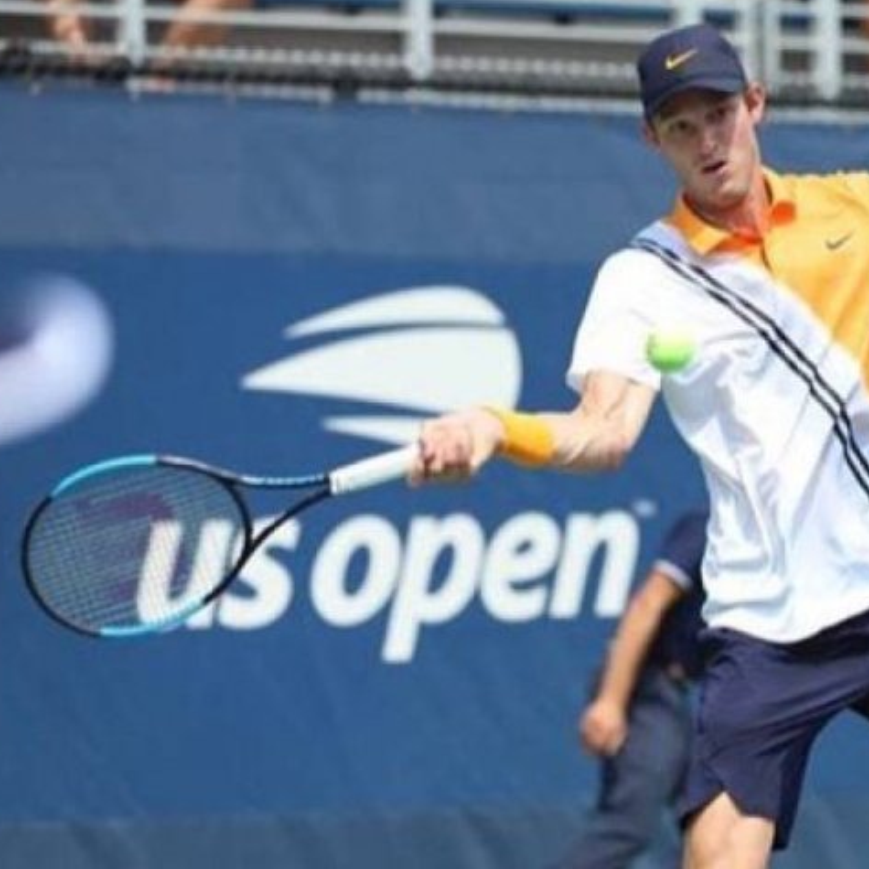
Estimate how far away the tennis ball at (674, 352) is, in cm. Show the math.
Edge pixels: (645, 349), (697, 349)
Actual size: about 9.9 cm
Size in pixels = 697 - 645 = 52 px
Focal length: about 6760 px
Depth = focal length * actual size / size in pixels = 6760 * 9.9 / 52 = 1287.0 cm
